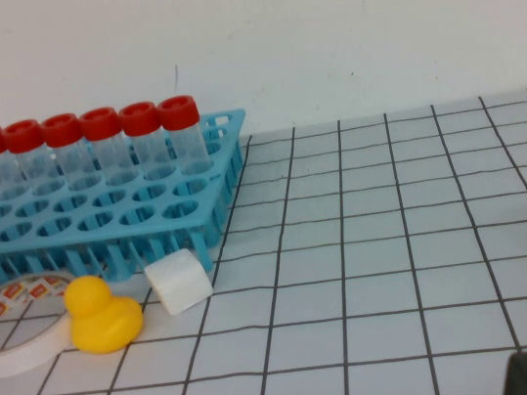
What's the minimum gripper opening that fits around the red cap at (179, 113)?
About 0.9 inches.
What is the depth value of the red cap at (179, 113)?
About 14.7 inches.
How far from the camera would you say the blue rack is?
About 13.9 inches.
